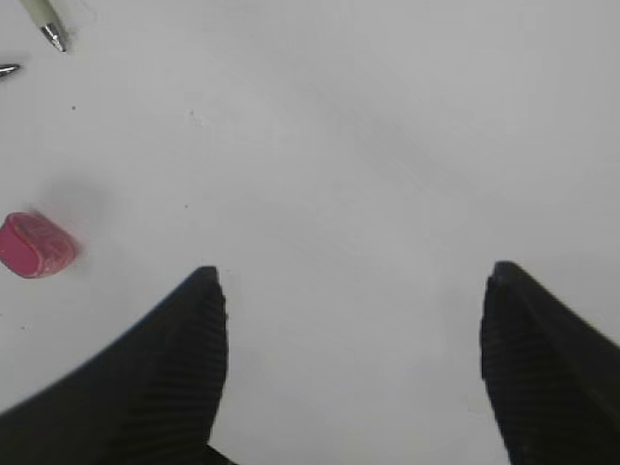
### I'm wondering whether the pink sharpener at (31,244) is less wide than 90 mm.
Yes.

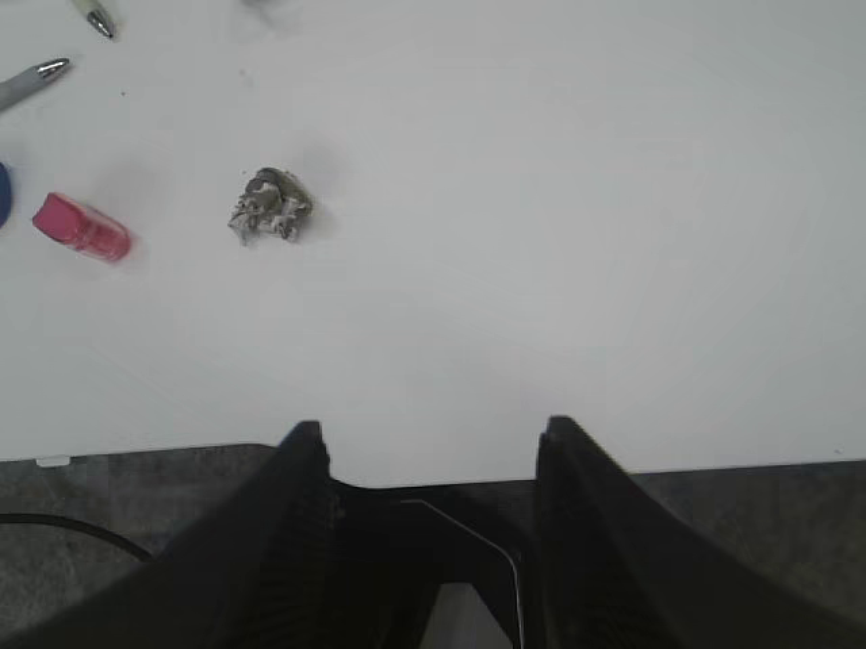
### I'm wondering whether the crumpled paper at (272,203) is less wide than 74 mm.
Yes.

